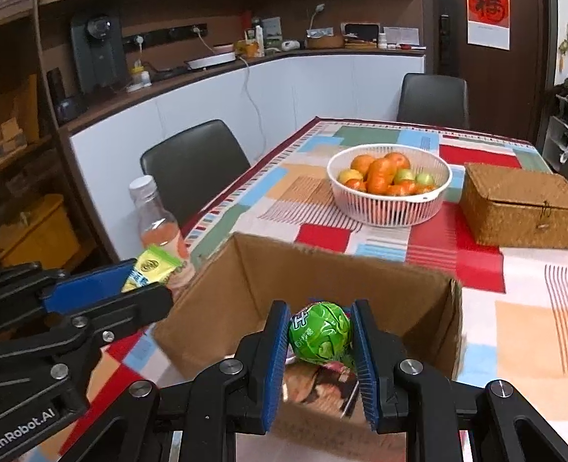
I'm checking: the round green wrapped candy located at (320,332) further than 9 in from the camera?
nope
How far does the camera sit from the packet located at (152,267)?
5.6 in or so.
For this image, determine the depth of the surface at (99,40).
Approximately 39.6 in.
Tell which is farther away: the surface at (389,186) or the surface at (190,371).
Looks like the surface at (389,186).
